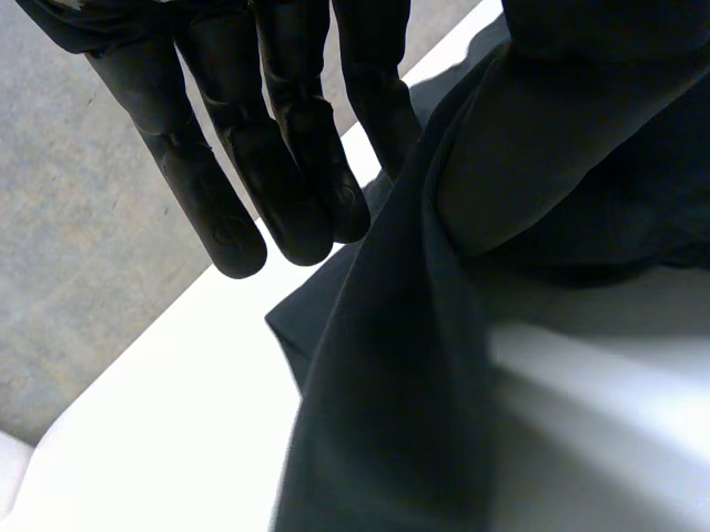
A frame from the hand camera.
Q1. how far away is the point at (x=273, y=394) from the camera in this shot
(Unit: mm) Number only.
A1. 342

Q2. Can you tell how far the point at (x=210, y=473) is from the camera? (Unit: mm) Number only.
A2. 322

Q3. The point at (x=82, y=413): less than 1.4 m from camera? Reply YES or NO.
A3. YES

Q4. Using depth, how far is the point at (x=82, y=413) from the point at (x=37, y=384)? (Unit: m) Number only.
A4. 0.097

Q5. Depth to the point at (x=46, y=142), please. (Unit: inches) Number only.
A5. 21.2

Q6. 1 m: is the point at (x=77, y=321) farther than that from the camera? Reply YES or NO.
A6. NO

